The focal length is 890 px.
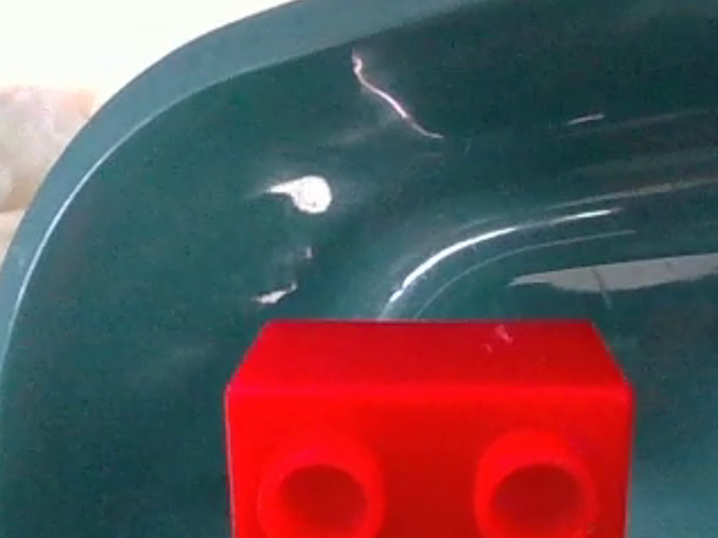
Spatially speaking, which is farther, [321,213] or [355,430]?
[321,213]

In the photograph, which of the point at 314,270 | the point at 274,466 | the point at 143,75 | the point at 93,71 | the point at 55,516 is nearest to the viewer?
the point at 274,466

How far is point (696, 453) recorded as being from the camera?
0.124 meters

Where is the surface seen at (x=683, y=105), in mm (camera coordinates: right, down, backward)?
(38, -19, -102)

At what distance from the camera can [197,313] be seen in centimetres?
12.9

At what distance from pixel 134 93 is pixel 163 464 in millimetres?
59

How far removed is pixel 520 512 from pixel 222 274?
0.069 meters

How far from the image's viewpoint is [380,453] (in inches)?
2.77

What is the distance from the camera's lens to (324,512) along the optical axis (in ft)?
0.235

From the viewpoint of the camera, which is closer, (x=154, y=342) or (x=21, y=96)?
(x=154, y=342)

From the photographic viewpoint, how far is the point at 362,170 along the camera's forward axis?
118mm

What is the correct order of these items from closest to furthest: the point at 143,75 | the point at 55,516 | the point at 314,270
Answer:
the point at 143,75 → the point at 55,516 → the point at 314,270

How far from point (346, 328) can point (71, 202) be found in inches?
1.51

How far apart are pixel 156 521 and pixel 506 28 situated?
88 millimetres

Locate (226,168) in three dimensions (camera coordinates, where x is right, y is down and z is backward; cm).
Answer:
(-1.6, -1.2, -10.8)

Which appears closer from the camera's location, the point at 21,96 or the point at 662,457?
the point at 662,457

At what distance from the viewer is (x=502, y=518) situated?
0.069m

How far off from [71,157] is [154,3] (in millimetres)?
97

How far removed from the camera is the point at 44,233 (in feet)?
0.345

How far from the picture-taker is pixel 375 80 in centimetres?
9.1

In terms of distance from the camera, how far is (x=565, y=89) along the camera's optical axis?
0.311 ft

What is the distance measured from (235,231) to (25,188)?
11.0 centimetres

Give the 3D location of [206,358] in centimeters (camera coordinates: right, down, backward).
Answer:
(-2.2, 1.3, -13.3)
